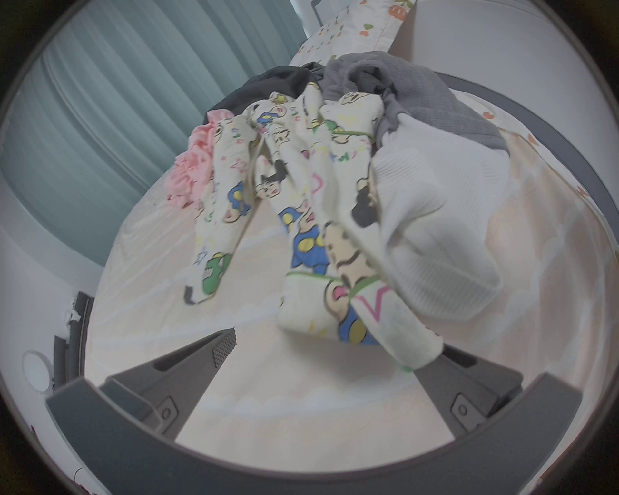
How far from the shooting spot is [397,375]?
80 millimetres

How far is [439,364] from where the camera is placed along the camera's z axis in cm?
5.0

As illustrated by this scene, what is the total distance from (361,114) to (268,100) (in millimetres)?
214

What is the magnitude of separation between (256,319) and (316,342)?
0.184 ft

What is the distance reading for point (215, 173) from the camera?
18.7 cm

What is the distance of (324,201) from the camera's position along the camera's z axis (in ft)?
0.399

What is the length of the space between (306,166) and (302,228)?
69 millimetres

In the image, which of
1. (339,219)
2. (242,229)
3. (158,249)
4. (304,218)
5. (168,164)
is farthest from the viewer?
(168,164)

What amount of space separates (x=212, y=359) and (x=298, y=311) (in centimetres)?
6.3

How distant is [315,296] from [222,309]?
0.101m

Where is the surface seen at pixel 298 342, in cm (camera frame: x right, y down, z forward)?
(-0.7, 6.9, 11.1)

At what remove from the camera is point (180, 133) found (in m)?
0.893

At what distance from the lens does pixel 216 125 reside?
0.685ft

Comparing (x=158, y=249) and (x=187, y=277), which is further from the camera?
(x=158, y=249)

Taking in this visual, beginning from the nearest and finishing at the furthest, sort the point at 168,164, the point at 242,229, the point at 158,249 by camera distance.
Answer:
the point at 242,229, the point at 158,249, the point at 168,164

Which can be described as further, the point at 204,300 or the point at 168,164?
the point at 168,164

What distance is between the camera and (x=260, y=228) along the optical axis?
0.597 feet

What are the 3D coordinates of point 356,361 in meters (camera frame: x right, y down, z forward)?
(0.031, 0.074, 0.092)

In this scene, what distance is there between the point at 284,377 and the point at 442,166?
0.208 meters

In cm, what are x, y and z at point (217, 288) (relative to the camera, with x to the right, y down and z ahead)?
(-9.8, 4.4, 16.3)

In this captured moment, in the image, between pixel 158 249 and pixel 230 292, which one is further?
pixel 158 249

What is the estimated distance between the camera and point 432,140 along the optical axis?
4.52 inches

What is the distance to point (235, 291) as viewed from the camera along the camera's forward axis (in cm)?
15.3
